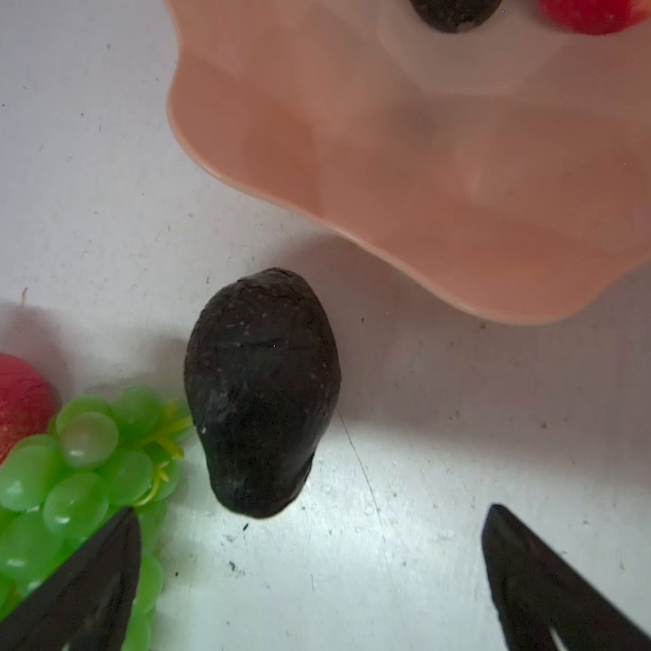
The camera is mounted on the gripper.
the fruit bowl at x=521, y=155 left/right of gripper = right
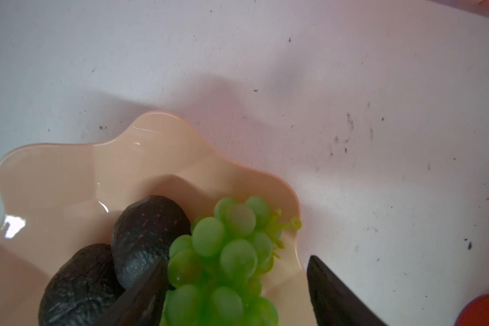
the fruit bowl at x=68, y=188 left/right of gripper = left
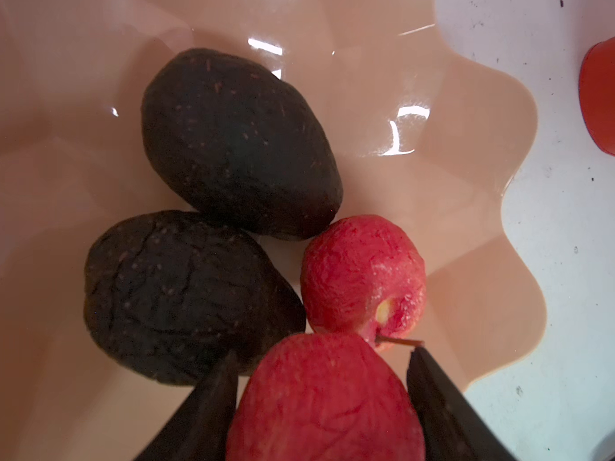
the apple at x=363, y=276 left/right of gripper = right
